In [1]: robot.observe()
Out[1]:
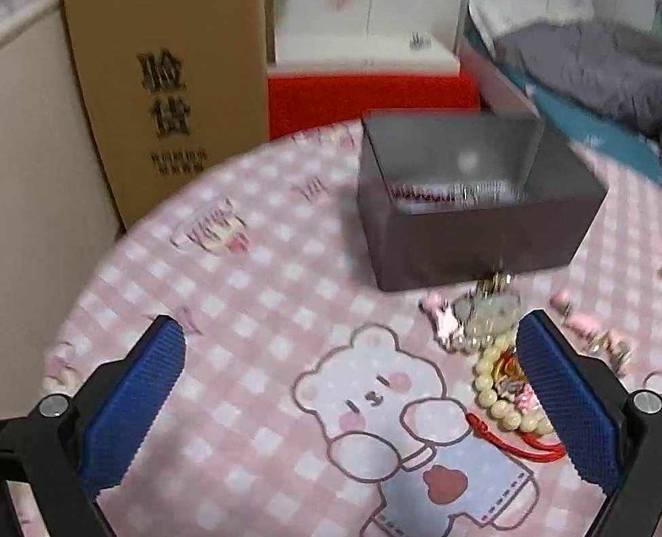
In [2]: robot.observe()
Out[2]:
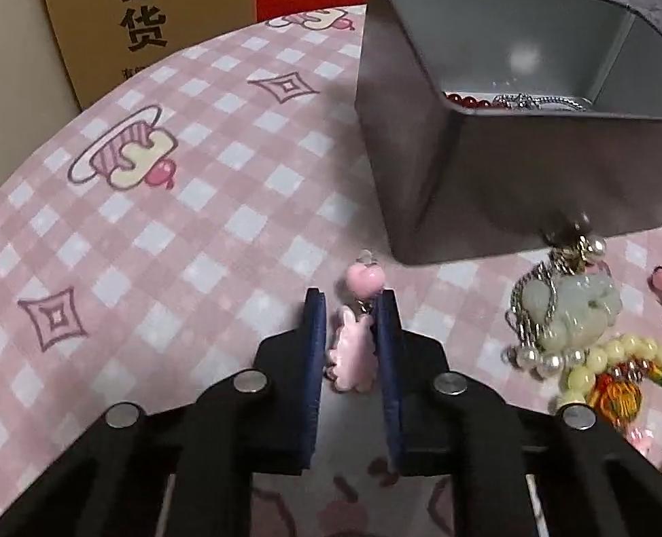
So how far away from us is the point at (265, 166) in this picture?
approx. 16.1 cm
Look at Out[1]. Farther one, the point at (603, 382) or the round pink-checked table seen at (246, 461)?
the round pink-checked table seen at (246, 461)
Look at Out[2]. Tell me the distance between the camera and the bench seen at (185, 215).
approx. 14.8 cm
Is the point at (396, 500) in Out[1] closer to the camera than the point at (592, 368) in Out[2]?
no
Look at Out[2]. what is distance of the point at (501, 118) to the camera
approx. 8.7 cm
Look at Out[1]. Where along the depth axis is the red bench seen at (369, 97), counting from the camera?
approx. 128.7 cm
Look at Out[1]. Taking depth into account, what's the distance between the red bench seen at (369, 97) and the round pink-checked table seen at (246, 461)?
approx. 129.0 cm
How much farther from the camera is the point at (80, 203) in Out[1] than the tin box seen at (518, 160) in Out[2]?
79.0 cm
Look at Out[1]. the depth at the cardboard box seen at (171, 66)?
approx. 79.2 cm
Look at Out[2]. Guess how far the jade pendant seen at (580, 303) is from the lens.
approx. 13.1 cm
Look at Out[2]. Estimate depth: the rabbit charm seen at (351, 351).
approx. 12.4 cm
